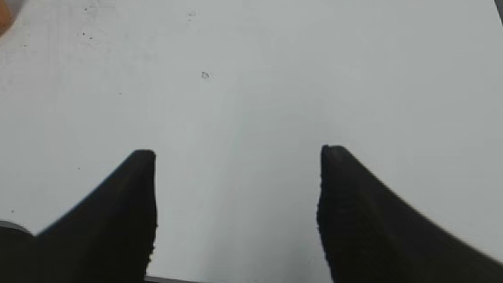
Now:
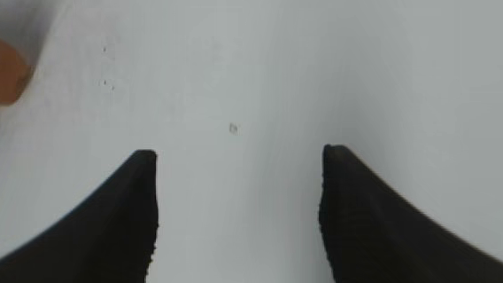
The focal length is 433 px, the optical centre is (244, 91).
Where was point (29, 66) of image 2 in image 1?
[10, 16]
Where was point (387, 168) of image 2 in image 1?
[345, 111]
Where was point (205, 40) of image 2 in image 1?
[182, 8]
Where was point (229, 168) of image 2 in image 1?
[199, 106]
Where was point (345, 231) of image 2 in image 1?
on the gripper
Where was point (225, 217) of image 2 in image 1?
[193, 146]
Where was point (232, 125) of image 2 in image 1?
[204, 73]
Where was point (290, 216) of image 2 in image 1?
[256, 147]
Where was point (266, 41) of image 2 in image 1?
[238, 12]
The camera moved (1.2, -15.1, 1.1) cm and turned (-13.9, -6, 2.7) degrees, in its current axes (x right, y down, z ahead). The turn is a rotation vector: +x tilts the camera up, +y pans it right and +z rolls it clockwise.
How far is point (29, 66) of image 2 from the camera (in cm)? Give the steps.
Same point in image 1: (10, 16)
Lens distortion: small
Without the rotation = (10, 16) rotated by (13.9, 6, -2.7) degrees = (46, -82)
Disparity in y = -82 - 66 = -148 px
Pixels from centre = -82 - 91 = -173 px
Depth = (focal length · move down - pixels from centre · move ahead) / disparity = (433 · (-15.1) - (-173) · 1.1) / (-148) = (-6538.3 - (-190.3)) / (-148) = -6348 / (-148) = 42.9 cm
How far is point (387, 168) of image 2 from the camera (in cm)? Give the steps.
Same point in image 1: (345, 111)
Lens distortion: small
Without the rotation = (345, 111) rotated by (13.9, 6, -2.7) degrees = (395, -2)
Disparity in y = -2 - 168 = -170 px
Pixels from centre = -2 - 91 = -93 px
Depth = (focal length · move down - pixels from centre · move ahead) / disparity = (433 · (-15.1) - (-93) · 1.1) / (-170) = (-6538.3 - (-102.3)) / (-170) = -6436 / (-170) = 37.9 cm
